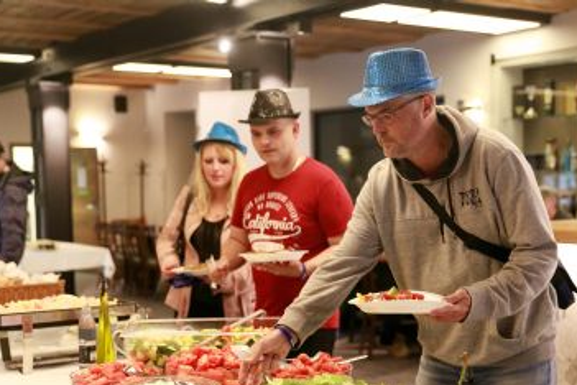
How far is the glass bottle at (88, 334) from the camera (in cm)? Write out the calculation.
Edge pixels: (87, 306), (87, 364)
Real size ≈ 16.6 cm
Apparent size = 364 − 306 = 58 px
Focal length ≈ 950 px
Distance from the camera = focal length × real size / apparent size = 950 × 16.6 / 58 = 271.9 cm
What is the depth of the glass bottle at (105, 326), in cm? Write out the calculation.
Edge pixels: (105, 280), (105, 363)
Real size ≈ 23.4 cm
Apparent size = 363 − 280 = 83 px
Distance from the camera = focal length × real size / apparent size = 950 × 23.4 / 83 = 267.8 cm
